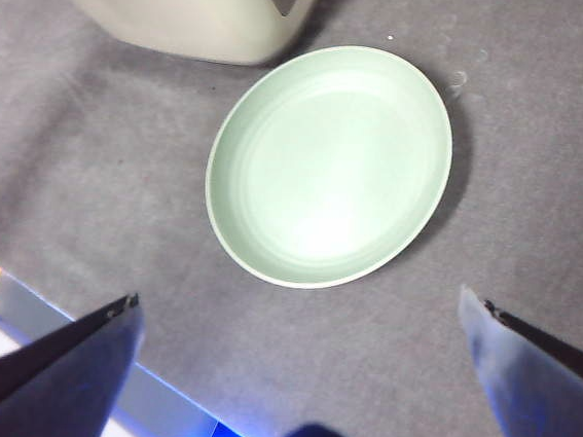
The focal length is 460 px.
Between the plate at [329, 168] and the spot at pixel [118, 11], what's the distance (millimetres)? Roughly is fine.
around 236 millimeters
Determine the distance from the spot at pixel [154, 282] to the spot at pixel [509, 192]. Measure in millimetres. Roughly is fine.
around 294 millimeters
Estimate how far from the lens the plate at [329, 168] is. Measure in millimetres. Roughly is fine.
around 365 millimeters
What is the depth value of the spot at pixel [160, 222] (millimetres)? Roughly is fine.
around 428 millimeters
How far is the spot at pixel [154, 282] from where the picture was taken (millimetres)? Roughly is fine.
around 410 millimeters
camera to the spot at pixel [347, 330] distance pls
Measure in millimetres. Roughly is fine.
around 330 millimeters
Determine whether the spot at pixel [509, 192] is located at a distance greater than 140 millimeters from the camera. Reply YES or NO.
YES
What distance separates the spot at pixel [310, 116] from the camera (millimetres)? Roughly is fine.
around 383 millimeters
